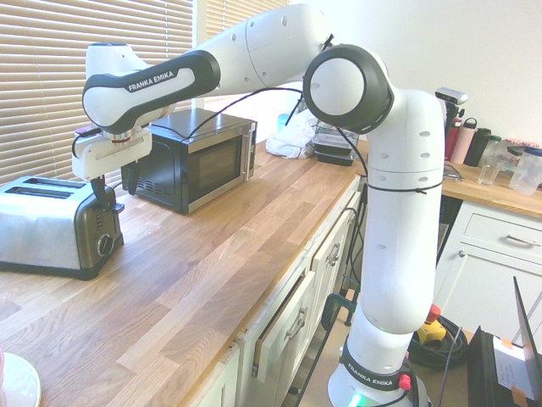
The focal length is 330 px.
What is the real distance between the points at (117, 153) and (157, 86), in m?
0.278
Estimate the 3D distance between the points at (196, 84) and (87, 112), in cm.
20.2
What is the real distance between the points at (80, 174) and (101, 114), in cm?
18.2
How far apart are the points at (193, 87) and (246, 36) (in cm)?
10.8
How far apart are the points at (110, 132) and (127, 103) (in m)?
0.074
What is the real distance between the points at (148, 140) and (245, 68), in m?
0.401
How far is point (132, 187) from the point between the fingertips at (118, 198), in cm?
4.4
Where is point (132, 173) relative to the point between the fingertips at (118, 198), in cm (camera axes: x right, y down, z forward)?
3.4, -6.2, 0.2
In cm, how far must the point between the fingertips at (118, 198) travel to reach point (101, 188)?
8.2
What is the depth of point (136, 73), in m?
0.519
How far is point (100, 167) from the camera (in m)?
0.699
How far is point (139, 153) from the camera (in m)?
0.796
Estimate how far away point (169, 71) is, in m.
0.502
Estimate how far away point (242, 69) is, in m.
0.506
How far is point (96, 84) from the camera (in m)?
0.536
